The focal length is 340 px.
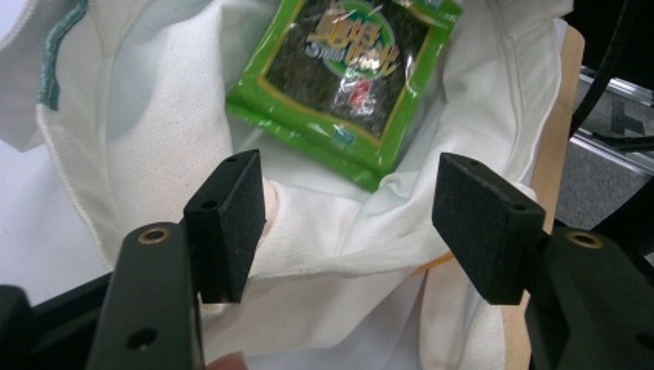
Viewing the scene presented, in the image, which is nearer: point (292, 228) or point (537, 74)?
point (292, 228)

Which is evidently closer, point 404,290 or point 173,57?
point 173,57

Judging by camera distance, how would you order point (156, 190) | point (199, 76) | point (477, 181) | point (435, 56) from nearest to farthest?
point (477, 181) < point (156, 190) < point (199, 76) < point (435, 56)

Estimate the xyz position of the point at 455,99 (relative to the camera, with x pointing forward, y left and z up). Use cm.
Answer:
(23.9, -9.2, 6.2)

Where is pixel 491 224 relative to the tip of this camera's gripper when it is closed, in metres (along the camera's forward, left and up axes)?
(-0.025, -0.036, -0.014)

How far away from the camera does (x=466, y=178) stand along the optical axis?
9.3 cm

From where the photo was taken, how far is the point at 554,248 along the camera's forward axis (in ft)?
0.229

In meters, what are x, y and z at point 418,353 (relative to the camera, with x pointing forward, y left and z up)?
(0.180, -0.050, -0.091)

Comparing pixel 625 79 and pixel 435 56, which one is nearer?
pixel 435 56

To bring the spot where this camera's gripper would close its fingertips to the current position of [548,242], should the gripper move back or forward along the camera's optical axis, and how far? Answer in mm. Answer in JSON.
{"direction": "back", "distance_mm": 34}

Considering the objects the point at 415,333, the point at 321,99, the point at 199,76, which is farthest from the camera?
the point at 321,99

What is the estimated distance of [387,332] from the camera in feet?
0.598

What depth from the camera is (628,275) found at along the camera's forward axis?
6.2 centimetres

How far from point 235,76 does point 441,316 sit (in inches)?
7.44

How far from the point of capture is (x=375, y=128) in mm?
214

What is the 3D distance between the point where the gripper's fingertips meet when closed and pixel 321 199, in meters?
0.071

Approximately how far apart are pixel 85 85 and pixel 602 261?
0.150 metres

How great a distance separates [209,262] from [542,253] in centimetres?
7.6

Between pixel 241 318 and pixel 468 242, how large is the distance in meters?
0.090

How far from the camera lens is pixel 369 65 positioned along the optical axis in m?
0.214

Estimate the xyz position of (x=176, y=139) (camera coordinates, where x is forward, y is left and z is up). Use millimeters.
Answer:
(136, 61, 19)

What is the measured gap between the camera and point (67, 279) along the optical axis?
17.1 centimetres

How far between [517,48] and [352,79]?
11.5 centimetres

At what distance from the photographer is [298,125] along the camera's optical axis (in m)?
0.201

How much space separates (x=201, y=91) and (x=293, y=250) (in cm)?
8.1

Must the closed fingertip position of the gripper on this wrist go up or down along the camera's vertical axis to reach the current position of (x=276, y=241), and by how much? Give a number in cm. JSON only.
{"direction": "down", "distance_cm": 2.9}

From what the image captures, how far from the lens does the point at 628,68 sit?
1.275 m
